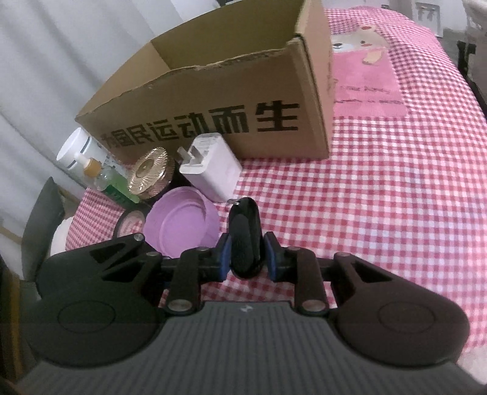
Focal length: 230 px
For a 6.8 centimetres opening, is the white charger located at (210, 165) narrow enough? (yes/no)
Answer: yes
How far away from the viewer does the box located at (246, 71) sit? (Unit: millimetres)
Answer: Estimated at 129 millimetres.
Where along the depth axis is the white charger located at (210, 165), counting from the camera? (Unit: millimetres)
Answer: Its depth is about 176 millimetres.
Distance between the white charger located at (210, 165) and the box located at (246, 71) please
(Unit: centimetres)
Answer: Around 7.7 centimetres, point to point.
